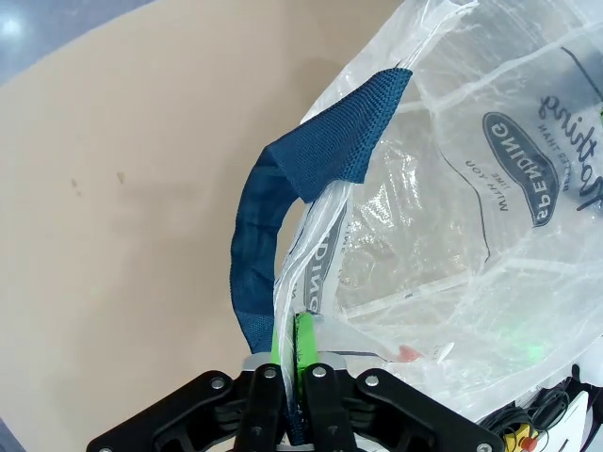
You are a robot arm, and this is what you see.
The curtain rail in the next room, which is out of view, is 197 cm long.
Work out how far point x=206, y=396 is from the camera's viewpoint. No need to be exact.
About 89 mm
From this vantage point, how far off is point x=227, y=314? No need to be exact.
About 370 mm
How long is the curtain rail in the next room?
The curtain rail in the next room is 197 cm long.
Would you say the navy handle at pixel x=274, y=217 sits under 210 mm away from the camera? (Y/N)
Y
Verify: point x=443, y=434 has smaller depth from the camera than point x=564, y=415. (Y/N)
Y
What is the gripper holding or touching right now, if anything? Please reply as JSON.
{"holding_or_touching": "edge of a clear plastic bag"}
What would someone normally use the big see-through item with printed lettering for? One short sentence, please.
It is normally used for carrying or storing things.
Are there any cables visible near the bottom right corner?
Yes, dark cables.
